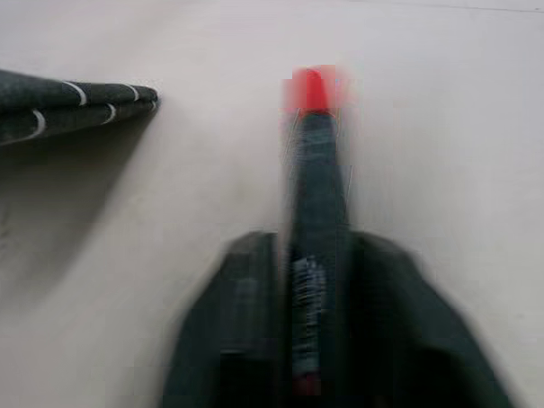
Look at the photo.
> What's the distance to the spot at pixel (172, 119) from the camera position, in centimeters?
14.0 centimeters
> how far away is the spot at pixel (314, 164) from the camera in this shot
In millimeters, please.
97 millimeters
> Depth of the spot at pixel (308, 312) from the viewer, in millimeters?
72 millimeters
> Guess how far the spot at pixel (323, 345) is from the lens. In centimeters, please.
6.8 centimeters
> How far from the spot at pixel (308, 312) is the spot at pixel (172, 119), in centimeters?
10.0 centimeters
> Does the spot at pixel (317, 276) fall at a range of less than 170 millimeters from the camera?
yes
